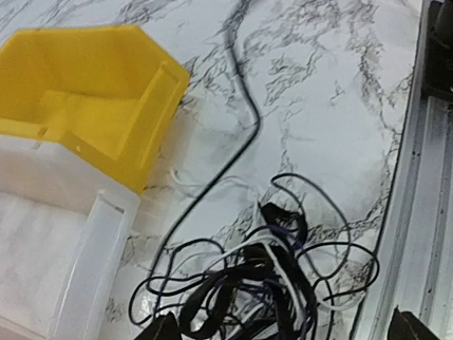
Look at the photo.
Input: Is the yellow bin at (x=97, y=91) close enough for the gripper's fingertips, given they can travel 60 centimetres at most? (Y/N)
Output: Y
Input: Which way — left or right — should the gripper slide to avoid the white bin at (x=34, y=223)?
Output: right
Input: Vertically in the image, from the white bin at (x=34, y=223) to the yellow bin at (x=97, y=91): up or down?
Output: up
